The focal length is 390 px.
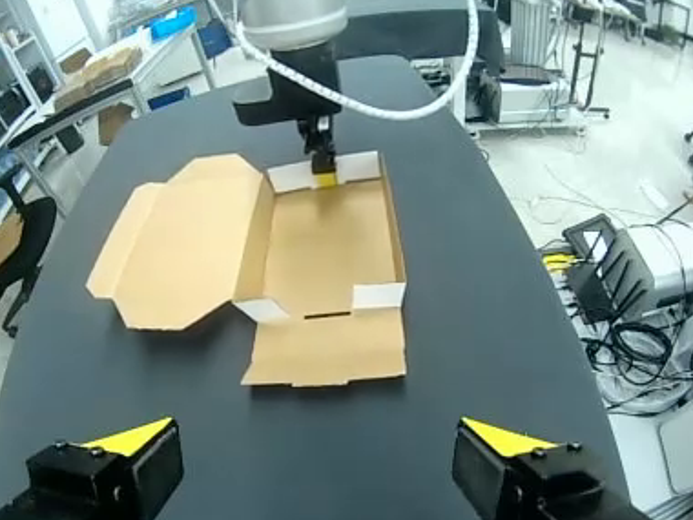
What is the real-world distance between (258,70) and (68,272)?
301.8cm

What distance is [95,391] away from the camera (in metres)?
0.34

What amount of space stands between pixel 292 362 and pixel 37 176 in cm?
185.1

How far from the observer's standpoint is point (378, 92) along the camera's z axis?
2.169 feet

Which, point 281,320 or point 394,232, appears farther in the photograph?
point 394,232

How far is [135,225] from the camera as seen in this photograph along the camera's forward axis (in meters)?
0.41

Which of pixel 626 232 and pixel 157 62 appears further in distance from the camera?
pixel 157 62

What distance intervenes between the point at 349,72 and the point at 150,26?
1561mm

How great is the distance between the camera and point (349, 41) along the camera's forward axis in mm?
1134

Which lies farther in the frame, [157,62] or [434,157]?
[157,62]

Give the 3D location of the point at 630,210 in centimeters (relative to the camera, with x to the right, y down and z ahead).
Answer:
(131.5, -25.9, 141.3)

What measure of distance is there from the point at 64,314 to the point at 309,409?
0.38 metres

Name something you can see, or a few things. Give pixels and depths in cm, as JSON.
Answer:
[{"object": "box", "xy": [310, 256], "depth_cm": 41.7}]

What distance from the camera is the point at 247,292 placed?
1.215 ft

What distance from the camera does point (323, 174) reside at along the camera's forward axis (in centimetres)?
46.7

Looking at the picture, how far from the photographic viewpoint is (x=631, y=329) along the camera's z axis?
914 millimetres

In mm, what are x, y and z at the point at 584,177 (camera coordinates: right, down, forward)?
(1147, -416, 1564)

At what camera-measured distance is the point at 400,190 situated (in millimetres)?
469
